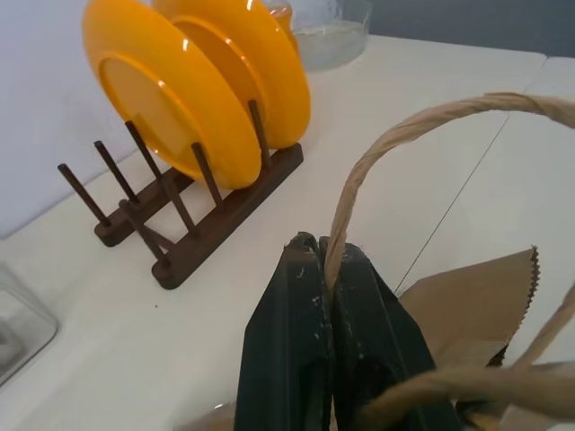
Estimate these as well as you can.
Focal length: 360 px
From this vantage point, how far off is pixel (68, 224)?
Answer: 15.6 inches
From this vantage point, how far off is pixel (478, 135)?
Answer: 14.8 inches
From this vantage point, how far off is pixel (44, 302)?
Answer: 12.7 inches
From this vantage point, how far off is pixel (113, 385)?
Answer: 10.1 inches
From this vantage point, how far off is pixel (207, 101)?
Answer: 9.6 inches
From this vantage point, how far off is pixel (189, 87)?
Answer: 9.4 inches
